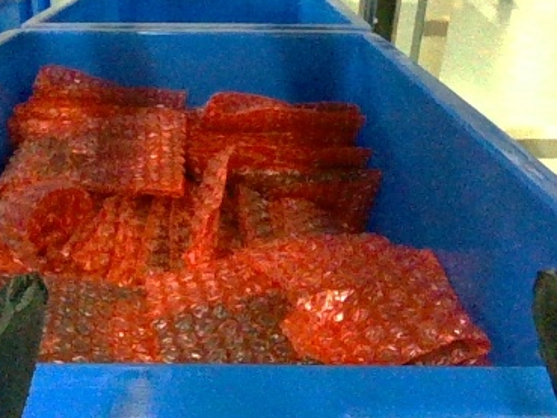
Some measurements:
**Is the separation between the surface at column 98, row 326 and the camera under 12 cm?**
No

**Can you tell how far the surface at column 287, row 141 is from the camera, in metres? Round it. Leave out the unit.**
0.51

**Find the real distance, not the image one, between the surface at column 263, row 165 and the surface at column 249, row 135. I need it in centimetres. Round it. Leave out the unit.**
3

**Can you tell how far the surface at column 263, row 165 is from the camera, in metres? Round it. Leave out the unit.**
0.49

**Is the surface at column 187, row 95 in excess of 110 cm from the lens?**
No

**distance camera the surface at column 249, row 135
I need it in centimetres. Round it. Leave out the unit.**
50

